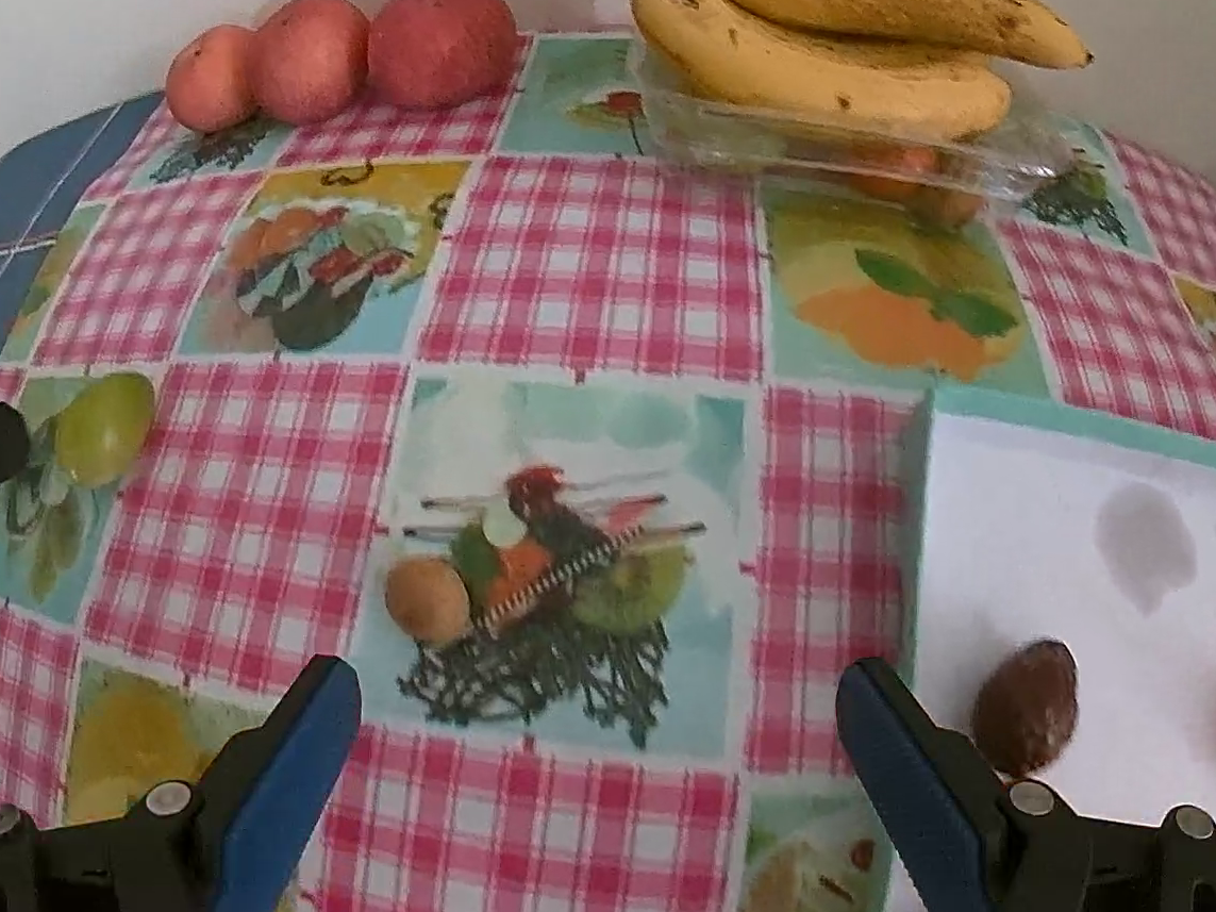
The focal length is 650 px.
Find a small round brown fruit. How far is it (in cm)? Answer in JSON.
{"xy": [428, 601], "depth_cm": 17.9}
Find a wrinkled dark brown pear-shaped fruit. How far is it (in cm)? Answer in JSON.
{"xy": [1025, 708], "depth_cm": 13.9}
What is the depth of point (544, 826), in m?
0.169
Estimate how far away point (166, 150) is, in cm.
31.5
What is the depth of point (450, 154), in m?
0.279
